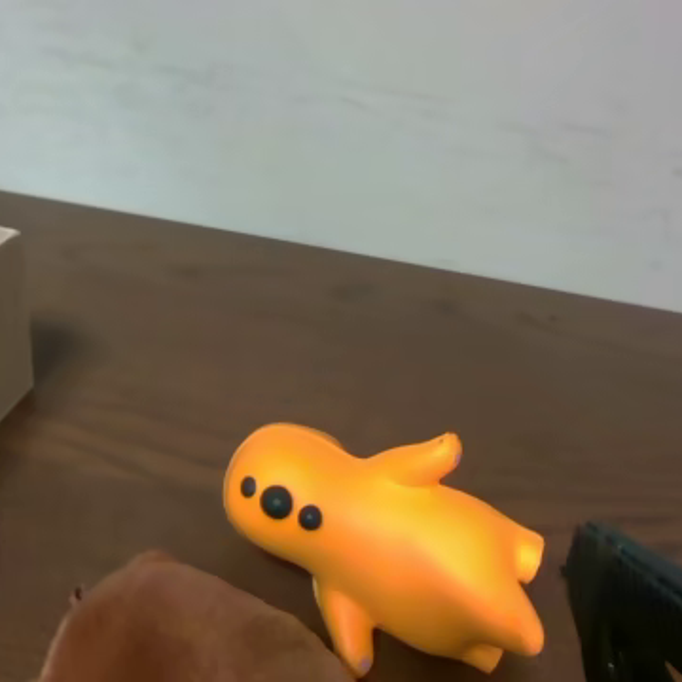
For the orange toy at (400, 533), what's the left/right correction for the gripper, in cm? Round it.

5 right

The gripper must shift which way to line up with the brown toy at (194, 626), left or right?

left

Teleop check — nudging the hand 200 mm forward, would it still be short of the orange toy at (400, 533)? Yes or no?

No.

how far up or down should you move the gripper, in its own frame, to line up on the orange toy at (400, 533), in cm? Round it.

10 down

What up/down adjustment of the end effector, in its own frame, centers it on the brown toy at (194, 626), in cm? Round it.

9 down

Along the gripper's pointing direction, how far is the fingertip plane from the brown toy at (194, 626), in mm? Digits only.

65

